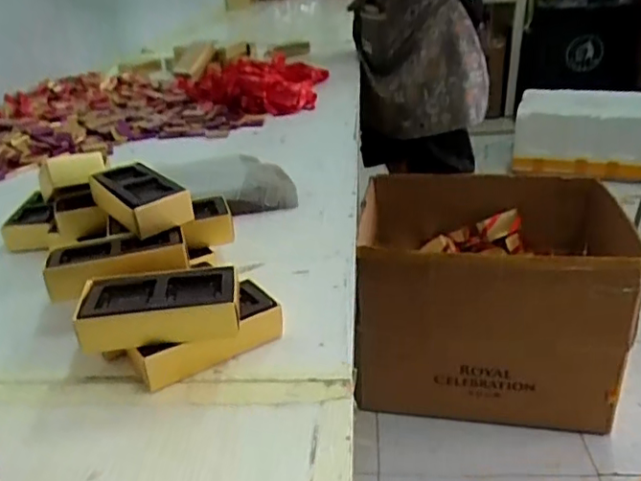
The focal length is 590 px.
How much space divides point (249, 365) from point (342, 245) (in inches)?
8.42

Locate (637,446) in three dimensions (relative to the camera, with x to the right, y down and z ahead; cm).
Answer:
(67.1, 43.7, 125.5)

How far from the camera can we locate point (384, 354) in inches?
51.49

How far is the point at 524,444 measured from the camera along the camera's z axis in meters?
1.313

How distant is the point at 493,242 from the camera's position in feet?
5.183

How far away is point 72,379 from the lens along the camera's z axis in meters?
0.458

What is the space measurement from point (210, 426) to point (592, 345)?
106.3 centimetres

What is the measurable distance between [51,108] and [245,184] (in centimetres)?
65.0

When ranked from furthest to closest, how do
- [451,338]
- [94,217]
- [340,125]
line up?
[451,338]
[340,125]
[94,217]

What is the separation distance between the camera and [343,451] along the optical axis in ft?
1.236

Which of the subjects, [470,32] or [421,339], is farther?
[470,32]

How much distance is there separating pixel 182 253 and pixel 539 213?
124.7cm

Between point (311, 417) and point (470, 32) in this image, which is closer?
point (311, 417)

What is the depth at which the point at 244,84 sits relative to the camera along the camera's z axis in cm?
108.6

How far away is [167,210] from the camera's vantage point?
526 mm

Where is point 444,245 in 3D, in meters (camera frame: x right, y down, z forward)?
(0.317, 0.014, 1.523)

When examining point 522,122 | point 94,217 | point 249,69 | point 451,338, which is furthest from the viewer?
point 522,122

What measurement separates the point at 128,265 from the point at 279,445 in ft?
0.653

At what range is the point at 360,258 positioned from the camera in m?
1.173

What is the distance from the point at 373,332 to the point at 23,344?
0.870m

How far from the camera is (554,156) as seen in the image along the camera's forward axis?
2660mm

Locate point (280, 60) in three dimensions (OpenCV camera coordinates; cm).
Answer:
(-9.8, -43.6, 144.3)

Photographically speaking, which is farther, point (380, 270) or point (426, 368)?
point (426, 368)
